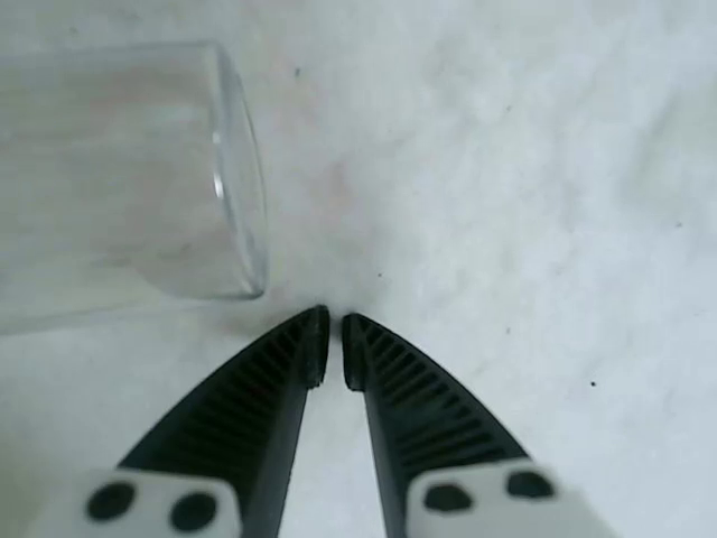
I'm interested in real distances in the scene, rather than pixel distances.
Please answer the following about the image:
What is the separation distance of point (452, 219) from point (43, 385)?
0.12 m

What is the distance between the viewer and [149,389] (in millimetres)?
138

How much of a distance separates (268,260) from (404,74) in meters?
0.06

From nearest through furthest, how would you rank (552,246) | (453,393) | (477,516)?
(477,516)
(453,393)
(552,246)

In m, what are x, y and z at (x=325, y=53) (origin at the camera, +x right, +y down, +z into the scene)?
(-0.010, -0.050, 0.117)

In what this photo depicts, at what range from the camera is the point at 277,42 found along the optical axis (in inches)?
4.52

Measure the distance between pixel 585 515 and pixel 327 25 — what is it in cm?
10.8

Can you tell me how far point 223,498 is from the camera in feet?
0.24

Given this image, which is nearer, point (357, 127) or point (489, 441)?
point (489, 441)

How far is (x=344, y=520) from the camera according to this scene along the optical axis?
167 mm

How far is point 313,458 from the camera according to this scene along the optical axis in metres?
0.16

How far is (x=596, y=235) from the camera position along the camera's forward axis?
14.4cm

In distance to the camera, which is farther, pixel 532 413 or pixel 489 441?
pixel 532 413

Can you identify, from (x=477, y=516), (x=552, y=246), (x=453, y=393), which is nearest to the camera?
(x=477, y=516)

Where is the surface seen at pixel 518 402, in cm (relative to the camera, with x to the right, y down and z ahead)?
(4.7, 4.2, 15.9)

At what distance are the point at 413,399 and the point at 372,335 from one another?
28mm

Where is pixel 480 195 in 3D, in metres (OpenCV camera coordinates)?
(0.030, -0.020, 0.137)

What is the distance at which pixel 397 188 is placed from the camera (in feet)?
0.44

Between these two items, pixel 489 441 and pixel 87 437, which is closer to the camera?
pixel 489 441

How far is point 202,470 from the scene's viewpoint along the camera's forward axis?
0.08 metres

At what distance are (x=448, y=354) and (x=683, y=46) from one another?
0.332ft

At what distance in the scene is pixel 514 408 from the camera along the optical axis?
0.16 meters

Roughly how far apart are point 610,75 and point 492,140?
0.03 meters
